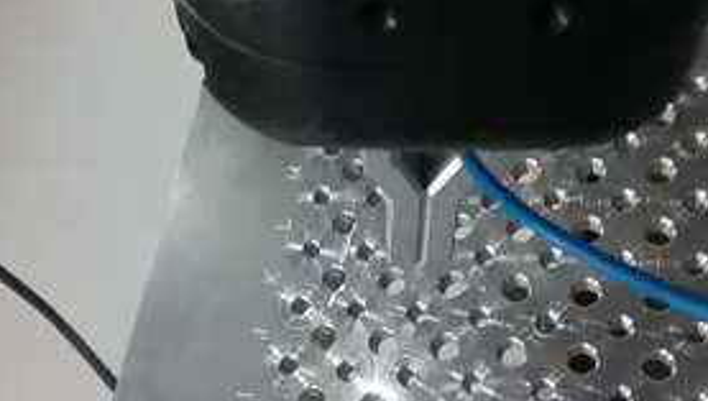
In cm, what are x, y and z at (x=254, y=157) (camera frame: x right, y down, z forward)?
(-3.7, -1.6, 29.1)

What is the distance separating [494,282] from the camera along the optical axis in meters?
0.24

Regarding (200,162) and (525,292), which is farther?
(200,162)

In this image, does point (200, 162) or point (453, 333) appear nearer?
point (453, 333)

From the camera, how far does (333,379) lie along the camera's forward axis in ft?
0.81

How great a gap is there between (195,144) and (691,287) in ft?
0.60

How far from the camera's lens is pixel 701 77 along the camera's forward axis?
24.6cm

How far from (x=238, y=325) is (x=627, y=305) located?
126mm

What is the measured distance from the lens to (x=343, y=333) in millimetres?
252

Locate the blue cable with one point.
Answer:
(642, 282)

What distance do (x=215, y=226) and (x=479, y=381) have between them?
0.11m

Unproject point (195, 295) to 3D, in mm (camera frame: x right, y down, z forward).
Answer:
(-56, 34, 275)

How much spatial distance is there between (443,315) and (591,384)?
0.159 feet

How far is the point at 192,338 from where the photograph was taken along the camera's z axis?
0.882 ft

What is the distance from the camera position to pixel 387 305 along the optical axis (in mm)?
251

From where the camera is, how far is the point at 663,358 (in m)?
0.22

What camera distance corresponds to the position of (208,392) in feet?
0.85

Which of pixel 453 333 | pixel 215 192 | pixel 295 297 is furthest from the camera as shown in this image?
pixel 215 192
